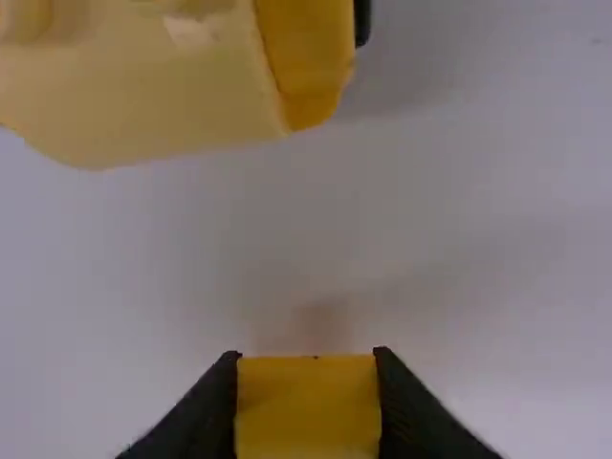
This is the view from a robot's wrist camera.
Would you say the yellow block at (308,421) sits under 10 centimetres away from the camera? yes
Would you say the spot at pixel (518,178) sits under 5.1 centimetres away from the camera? no
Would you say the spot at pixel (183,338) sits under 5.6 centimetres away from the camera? no
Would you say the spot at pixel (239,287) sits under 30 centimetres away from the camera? yes
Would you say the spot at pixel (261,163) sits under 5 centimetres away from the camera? no
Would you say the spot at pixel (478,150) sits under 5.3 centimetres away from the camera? no
